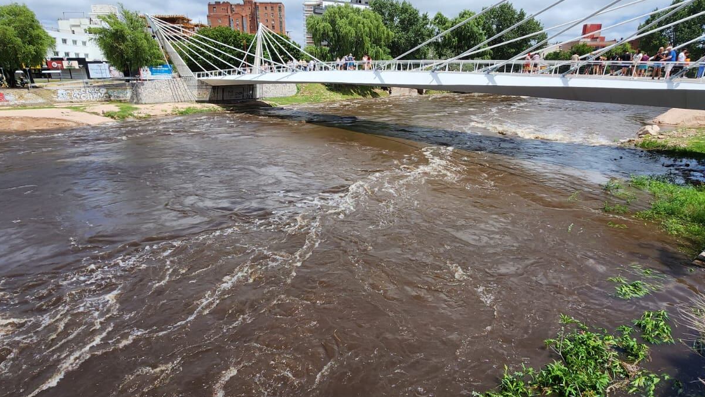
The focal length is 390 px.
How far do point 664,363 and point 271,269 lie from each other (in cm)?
640

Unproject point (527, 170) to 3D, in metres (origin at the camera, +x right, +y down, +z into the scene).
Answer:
(7.15, -1.16, 15.88)

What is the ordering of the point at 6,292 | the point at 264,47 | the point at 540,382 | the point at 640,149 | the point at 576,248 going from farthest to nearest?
the point at 264,47 → the point at 640,149 → the point at 576,248 → the point at 6,292 → the point at 540,382

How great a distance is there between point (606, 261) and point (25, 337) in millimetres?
10577

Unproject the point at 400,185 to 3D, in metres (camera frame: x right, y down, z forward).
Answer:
(1.72, -0.47, 14.02)

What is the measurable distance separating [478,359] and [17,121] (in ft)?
101

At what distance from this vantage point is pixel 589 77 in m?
14.9

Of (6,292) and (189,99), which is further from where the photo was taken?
(189,99)

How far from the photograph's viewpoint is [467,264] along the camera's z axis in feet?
26.6

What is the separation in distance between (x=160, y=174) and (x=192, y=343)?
11.0 meters

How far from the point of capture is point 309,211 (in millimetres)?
11216

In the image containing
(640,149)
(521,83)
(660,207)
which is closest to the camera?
(660,207)

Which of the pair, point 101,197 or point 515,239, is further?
point 101,197

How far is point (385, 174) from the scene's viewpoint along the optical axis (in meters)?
15.6

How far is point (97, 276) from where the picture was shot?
25.0 feet

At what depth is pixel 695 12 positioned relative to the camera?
5636cm

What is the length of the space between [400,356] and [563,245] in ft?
18.2

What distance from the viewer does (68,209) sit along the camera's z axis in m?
11.3

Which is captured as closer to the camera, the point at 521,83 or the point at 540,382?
the point at 540,382

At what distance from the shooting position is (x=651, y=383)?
4.75 m

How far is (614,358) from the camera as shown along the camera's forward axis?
17.1 feet

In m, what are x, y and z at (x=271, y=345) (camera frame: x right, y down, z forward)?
(-1.20, 2.17, 5.82)

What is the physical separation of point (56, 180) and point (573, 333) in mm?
16739
